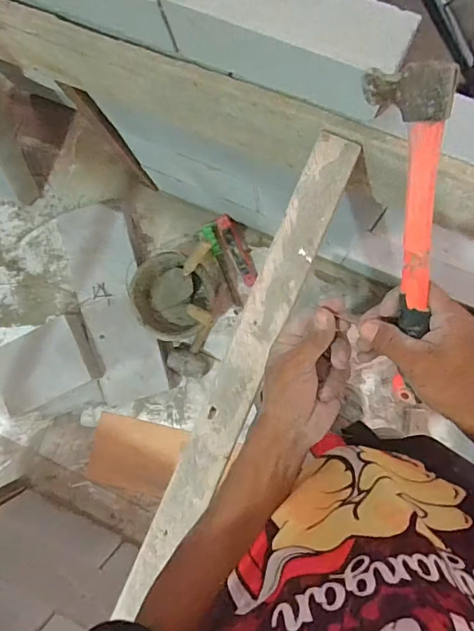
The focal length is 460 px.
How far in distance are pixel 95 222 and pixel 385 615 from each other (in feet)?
4.254

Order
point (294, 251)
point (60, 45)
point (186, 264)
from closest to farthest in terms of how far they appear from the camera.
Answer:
point (294, 251) → point (60, 45) → point (186, 264)

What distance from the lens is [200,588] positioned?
1.190ft

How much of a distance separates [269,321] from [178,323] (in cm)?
78.7

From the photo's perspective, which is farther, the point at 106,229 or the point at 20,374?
the point at 106,229

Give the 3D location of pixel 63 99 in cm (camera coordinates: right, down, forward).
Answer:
(-50.5, -63.0, 133.2)

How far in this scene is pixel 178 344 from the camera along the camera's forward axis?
4.420 ft

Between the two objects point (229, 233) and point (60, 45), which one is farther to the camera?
point (229, 233)

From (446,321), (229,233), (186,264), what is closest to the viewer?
(446,321)

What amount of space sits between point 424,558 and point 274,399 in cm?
16.4

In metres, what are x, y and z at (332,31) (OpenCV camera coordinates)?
(0.100, -0.297, 0.479)

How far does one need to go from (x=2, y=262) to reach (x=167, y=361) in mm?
624

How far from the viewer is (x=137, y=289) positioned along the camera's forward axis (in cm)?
126.5

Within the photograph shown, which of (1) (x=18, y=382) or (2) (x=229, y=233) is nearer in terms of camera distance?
(1) (x=18, y=382)

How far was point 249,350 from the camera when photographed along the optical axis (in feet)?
1.840

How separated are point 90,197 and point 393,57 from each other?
1.151 m

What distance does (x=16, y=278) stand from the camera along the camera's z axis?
4.697 ft

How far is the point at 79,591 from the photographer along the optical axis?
101.0 cm

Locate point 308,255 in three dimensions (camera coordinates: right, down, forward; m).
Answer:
(0.087, -0.073, 0.558)

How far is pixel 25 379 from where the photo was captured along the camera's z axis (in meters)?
1.217

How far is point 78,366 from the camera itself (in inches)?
49.45

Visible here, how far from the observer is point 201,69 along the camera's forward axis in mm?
585

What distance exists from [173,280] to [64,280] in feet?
1.220
